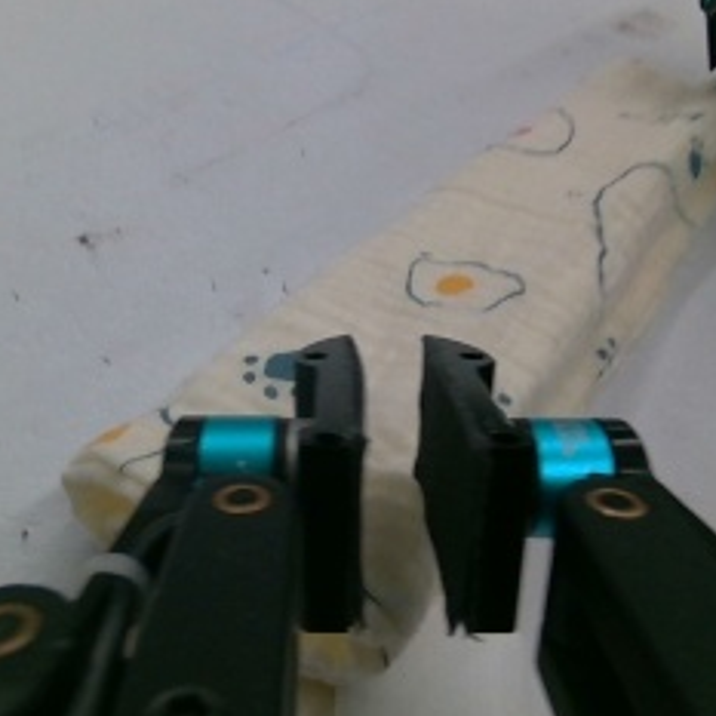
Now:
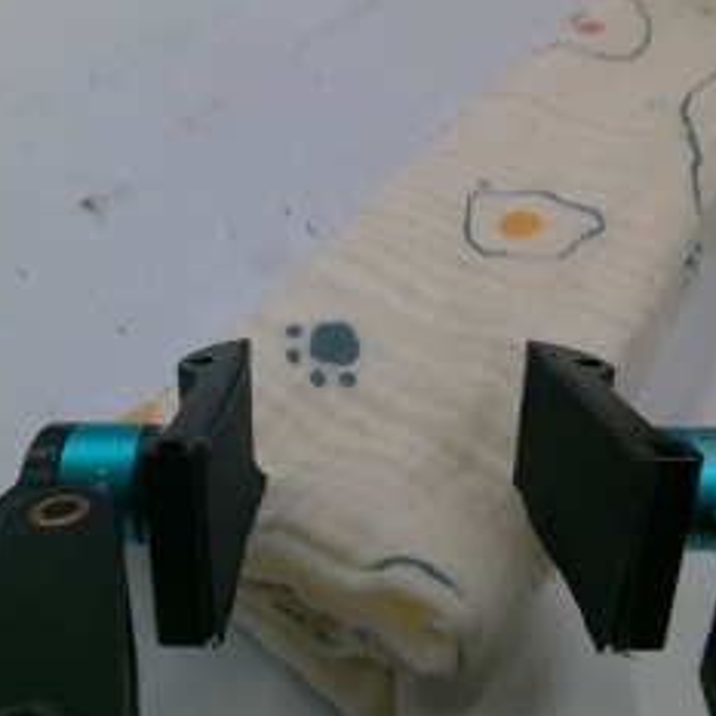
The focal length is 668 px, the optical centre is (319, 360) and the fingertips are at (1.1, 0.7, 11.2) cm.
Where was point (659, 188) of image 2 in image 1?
[571, 268]
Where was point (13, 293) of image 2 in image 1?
[6, 313]
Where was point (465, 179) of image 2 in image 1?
[409, 251]
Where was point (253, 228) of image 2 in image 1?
[234, 282]
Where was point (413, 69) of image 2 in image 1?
[388, 158]
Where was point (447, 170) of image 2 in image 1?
[392, 244]
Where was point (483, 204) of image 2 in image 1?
[424, 269]
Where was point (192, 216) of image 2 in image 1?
[179, 264]
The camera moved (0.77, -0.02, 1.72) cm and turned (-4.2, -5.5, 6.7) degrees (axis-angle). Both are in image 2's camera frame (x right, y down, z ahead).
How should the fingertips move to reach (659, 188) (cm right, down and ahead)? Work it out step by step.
Same point in image 1: (571, 268)
Lens distortion: too large to triangulate
Estimated depth ≈ 15.8 cm
Right of the camera = (x - centre x) * depth / focal length = (659 - 319) * 15.8 / 668 = 8.0 cm
Down from the camera = (y - centre y) * depth / focal length = (188 - 360) * 15.8 / 668 = -4.1 cm
From the fingertips = (right, down, depth) - fingertips = (8.0, -4.1, 15.8) - (1.1, 0.7, 11.2) = (6.9, -4.8, 4.6) cm
Would closing now pinch that exact spot? no
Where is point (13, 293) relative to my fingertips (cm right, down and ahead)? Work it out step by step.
Same point in image 1: (6, 313)
Lens distortion: small
Without the rotation = (6, 313) rotated by (4.2, 5.5, -6.7) degrees = (73, 298)
Disparity in x = 73 - 13 = 60 px
Pixels from centre = 73 - 319 = -246 px
Depth = (focal length * move right - pixels from centre * move ahead) / disparity = (668 * 0.77 - (-246) * 1.72) / 60 = (514.36 - (-423.12)) / 60 = 937.48 / 60 = 15.6 cm
Right of the camera = (x - centre x) * depth / focal length = (13 - 319) * 15.6 / 668 = -7.1 cm
Down from the camera = (y - centre y) * depth / focal length = (293 - 360) * 15.6 / 668 = -1.6 cm
From the fingertips = (right, down, depth) - fingertips = (-7.1, -1.6, 15.6) - (1.1, 0.7, 11.2) = (-8.2, -2.3, 4.4) cm
Would closing now pinch that exact spot? no
